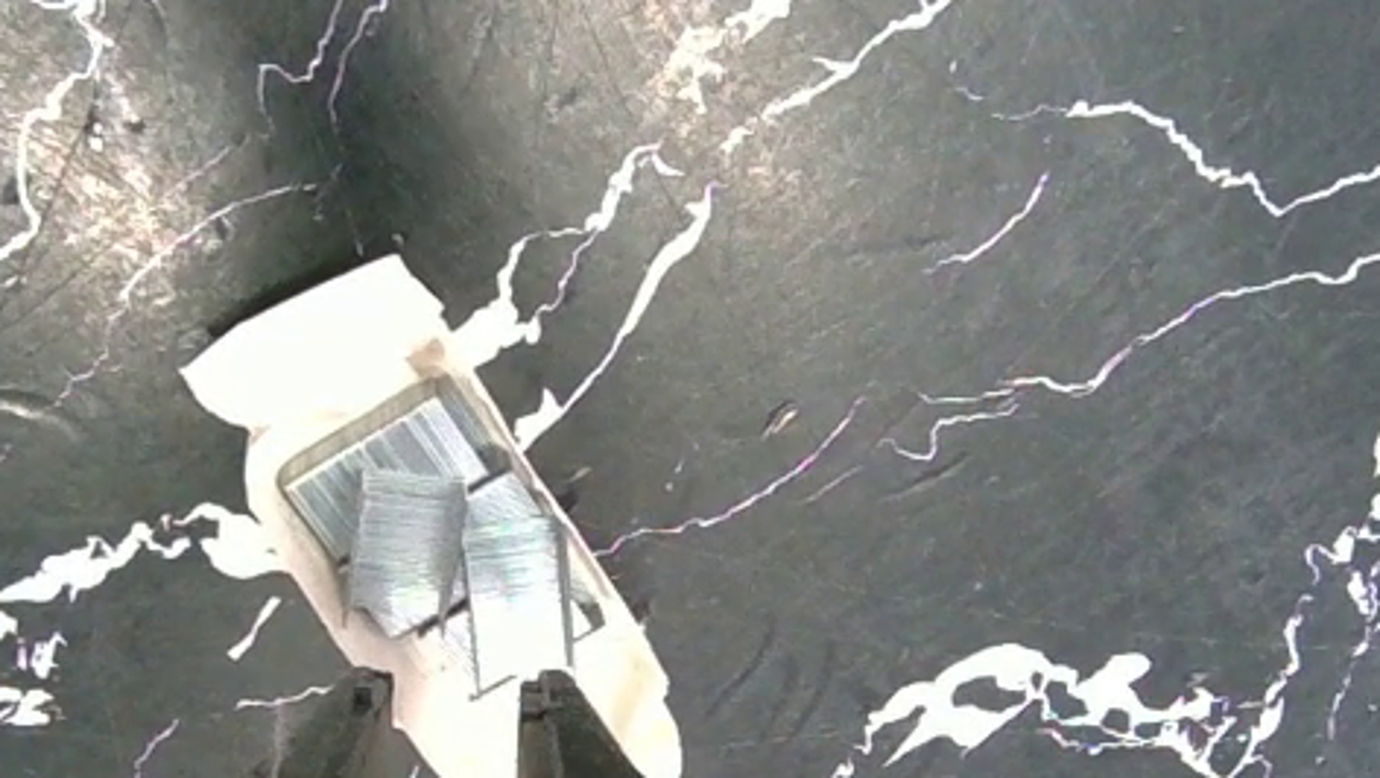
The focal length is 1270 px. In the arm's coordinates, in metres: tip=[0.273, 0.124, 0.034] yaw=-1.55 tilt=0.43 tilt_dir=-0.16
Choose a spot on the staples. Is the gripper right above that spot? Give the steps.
Staples: pixel (442, 542)
Spot straight below the gripper: (443, 653)
Gap right in the picture ~ 0.000 m
Gap up in the picture ~ 0.015 m
Picture right, in the arm's axes = (cos(yaw), sin(yaw)) = (cos(-1.55), sin(-1.55)) = (0.021, -1.000)
Picture up, in the arm's axes = (-sin(yaw), cos(yaw)) = (1.000, 0.021)
Move = gap right * picture right + gap up * picture up = 0.000 * (0.021, -1.000) + 0.015 * (1.000, 0.021) = (0.015, 0.000) m
Goal = tip + move = (0.273, 0.124) + (0.015, 0.000) = (0.288, 0.124) m
Length of the move = sqrt(0.015**2 + 0.000**2) = 0.015 m
Lined up (within 0.02 m)? 0.015 < 0.02, so yes
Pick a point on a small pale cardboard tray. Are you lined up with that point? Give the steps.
Small pale cardboard tray: pixel (340, 343)
Spot straight below the gripper: (443, 653)
Gap right in the picture ~ -0.011 m
Gap up in the picture ~ 0.038 m
Picture right, in the arm's axes = (cos(yaw), sin(yaw)) = (cos(-1.55), sin(-1.55)) = (0.021, -1.000)
Picture up, in the arm's axes = (-sin(yaw), cos(yaw)) = (1.000, 0.021)
Move = gap right * picture right + gap up * picture up = -0.011 * (0.021, -1.000) + 0.038 * (1.000, 0.021) = (0.038, 0.012) m
Goal = tip + move = (0.273, 0.124) + (0.038, 0.012) = (0.311, 0.136) m
Length of the move = sqrt(0.038**2 + 0.012**2) = 0.040 m
Lined up (within 0.02 m)? 0.040 >= 0.02, so no
